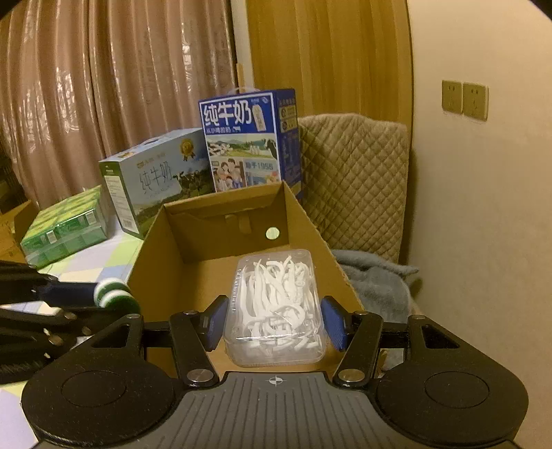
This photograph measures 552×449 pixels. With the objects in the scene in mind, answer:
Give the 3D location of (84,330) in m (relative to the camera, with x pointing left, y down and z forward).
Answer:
(0.106, 0.050, 0.108)

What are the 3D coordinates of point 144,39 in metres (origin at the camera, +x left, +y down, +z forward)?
(0.746, -1.145, 1.005)

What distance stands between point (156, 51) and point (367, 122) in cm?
125.1

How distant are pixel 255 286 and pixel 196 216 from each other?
31.0cm

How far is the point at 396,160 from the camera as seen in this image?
2.238 feet

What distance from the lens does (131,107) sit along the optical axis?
47.33 inches

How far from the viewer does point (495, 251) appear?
467 mm

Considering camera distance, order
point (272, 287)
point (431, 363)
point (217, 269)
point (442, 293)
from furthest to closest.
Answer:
point (442, 293) > point (217, 269) > point (272, 287) > point (431, 363)

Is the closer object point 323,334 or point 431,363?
point 431,363

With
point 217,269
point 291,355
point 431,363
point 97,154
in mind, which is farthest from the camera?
point 97,154

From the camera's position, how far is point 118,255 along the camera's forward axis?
525 mm

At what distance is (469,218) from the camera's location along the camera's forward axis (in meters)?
0.551

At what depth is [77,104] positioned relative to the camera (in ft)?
3.588

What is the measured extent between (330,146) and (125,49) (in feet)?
4.523

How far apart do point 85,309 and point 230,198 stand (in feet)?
1.053

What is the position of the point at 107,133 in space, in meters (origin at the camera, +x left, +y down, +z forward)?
(0.967, -0.613, 1.181)

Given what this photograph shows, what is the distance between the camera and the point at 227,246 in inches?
18.34

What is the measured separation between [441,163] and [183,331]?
796 mm

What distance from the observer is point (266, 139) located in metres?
0.527

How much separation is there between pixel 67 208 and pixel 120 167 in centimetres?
30.7

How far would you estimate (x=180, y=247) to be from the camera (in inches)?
17.81

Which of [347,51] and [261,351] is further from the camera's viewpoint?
[347,51]

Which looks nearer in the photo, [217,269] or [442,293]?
[217,269]
